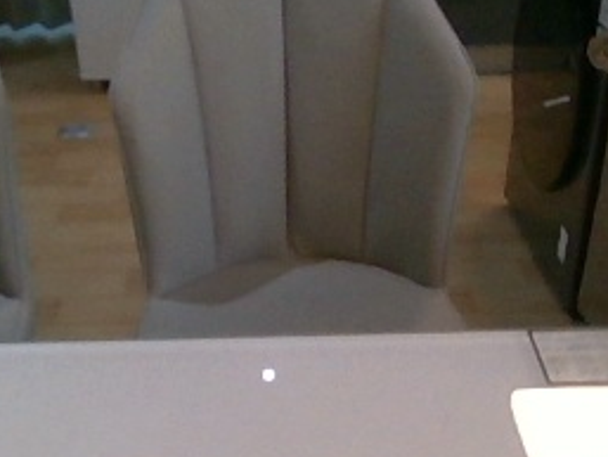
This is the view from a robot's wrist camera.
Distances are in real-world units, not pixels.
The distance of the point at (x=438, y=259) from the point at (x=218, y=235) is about 30.2 cm.
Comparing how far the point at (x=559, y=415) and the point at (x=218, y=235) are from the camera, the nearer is the point at (x=559, y=415).
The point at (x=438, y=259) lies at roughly 126.9 cm from the camera.
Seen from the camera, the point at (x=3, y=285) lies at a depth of 135.1 cm.
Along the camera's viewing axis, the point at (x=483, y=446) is 65.4 cm out.
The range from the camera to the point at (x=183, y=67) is 119.5 cm.
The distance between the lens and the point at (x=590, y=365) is 74.1 cm.
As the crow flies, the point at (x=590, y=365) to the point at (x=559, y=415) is 7.4 cm.
